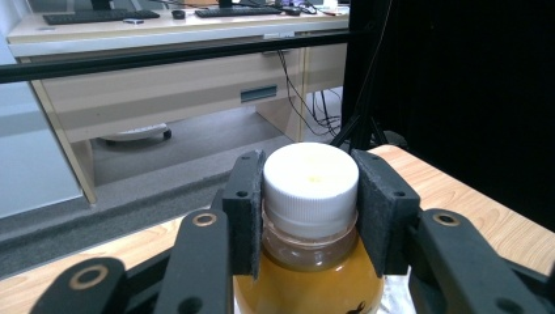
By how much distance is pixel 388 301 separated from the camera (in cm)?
30.7

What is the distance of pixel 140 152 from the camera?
5.627ft

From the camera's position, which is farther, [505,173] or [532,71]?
[505,173]

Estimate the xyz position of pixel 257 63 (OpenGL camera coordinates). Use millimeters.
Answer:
(-105, 475, -1436)

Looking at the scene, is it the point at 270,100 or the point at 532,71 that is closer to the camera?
the point at 532,71

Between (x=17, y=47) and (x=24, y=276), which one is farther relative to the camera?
(x=17, y=47)

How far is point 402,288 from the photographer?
31.7 cm

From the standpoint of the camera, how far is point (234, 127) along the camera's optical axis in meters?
2.000

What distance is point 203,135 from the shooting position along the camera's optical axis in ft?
6.226

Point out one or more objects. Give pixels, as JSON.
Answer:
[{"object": "white cap", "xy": [310, 178]}]

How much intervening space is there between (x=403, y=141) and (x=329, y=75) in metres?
0.591

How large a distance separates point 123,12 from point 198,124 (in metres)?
0.844

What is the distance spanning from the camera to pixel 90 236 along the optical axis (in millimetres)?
1180

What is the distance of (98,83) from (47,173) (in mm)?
433

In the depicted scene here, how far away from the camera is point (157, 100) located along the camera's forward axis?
127.8cm

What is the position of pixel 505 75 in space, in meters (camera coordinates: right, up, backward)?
(0.885, 0.319, -1.093)

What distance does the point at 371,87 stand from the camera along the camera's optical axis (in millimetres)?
1412

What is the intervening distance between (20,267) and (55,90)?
2.205 ft
